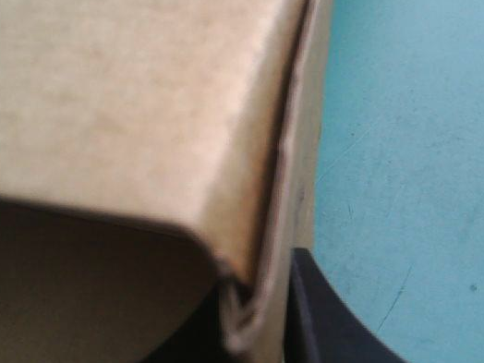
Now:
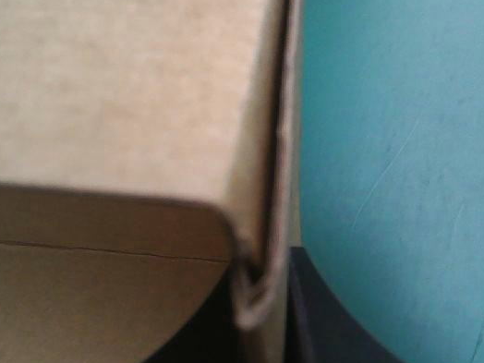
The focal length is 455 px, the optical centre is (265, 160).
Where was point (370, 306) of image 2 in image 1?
[315, 253]
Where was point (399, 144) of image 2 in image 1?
[360, 132]
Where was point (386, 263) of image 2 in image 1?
[334, 221]
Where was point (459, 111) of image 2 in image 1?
[412, 115]
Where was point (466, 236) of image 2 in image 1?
[403, 209]
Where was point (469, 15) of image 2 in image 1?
[431, 47]
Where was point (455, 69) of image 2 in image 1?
[414, 84]
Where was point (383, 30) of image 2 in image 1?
[362, 45]
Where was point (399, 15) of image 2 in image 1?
[376, 37]
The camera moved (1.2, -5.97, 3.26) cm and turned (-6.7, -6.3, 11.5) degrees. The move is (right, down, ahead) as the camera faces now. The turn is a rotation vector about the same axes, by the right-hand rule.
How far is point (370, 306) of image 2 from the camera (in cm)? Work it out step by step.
In image 1: (315, 253)
Lens distortion: small
With the camera's turn undone = (315, 253) rotated by (6.7, 6.3, -11.5) degrees = (377, 183)
Shift in y = 183 - 306 = -123 px
Pixels from centre = 183 - 160 = 23 px
Depth = (focal length * move down - pixels from centre * move ahead) / shift = (455 * (-5.97) - 23 * 3.26) / (-123) = (-2716.35 - 74.98) / (-123) = -2791.33 / (-123) = 22.7 cm
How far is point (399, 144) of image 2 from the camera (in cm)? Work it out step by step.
In image 1: (360, 132)
Lens distortion: small
With the camera's turn undone = (360, 132) rotated by (6.7, 6.3, -11.5) degrees = (402, 52)
Shift in y = 52 - 144 = -92 px
Pixels from centre = 52 - 160 = -108 px
Depth = (focal length * move down - pixels from centre * move ahead) / shift = (455 * (-5.97) - (-108) * 3.26) / (-92) = (-2716.35 - (-352.08)) / (-92) = -2364.27 / (-92) = 25.7 cm
